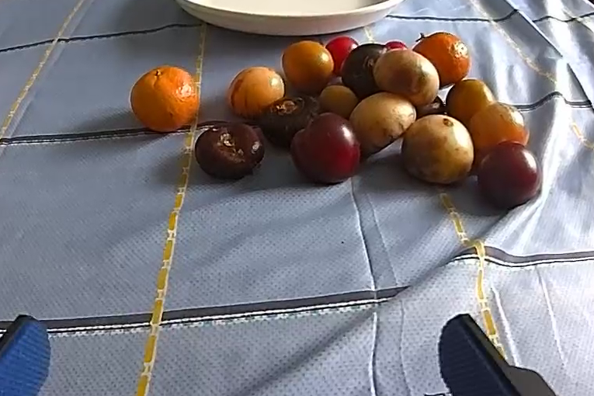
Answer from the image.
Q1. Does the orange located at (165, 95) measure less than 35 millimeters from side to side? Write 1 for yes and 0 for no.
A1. 0

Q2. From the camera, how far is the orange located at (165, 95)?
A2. ~310 millimeters

